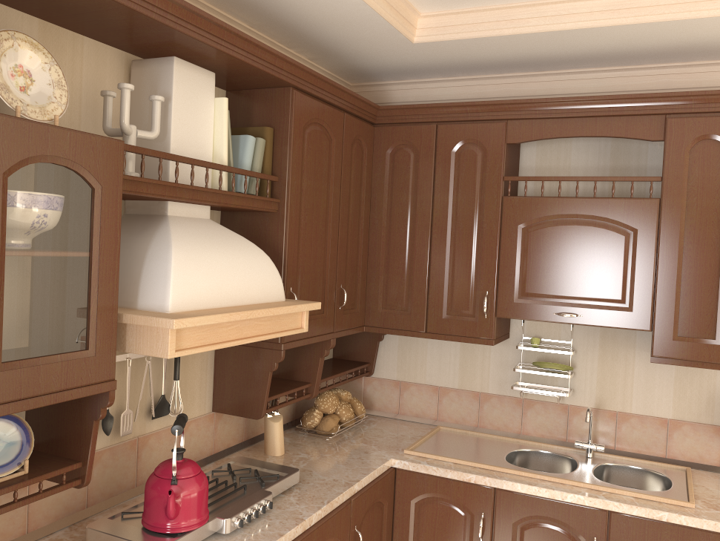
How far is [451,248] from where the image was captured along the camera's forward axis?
112 inches

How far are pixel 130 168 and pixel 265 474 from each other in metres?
1.11

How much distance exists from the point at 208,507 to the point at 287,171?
1.15 metres

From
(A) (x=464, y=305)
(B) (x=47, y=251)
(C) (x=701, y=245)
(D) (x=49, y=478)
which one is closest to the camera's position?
(B) (x=47, y=251)

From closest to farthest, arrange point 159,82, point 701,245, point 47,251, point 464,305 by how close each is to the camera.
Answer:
point 47,251
point 159,82
point 701,245
point 464,305

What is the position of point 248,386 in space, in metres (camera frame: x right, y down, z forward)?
(-0.42, 0.43, 2.45)

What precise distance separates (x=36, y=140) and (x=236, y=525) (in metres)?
1.17

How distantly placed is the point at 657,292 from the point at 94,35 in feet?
6.98

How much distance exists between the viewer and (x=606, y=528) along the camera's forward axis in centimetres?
231

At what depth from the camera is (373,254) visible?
3.00m

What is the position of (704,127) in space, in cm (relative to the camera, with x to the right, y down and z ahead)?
(128, -53, 242)

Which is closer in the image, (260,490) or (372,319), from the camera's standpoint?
(260,490)

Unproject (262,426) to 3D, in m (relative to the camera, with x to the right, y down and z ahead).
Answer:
(-0.42, 0.67, 2.84)

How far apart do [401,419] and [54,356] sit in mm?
2044

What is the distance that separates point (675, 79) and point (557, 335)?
119cm

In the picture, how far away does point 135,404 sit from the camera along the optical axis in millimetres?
2153

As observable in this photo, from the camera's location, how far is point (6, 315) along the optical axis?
1.39m

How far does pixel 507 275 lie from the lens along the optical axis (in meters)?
2.74

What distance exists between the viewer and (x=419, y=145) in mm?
2898

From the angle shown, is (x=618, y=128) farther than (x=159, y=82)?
Yes

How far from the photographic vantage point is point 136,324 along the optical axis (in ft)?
5.48

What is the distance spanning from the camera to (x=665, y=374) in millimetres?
2767

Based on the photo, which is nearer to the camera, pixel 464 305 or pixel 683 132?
pixel 683 132
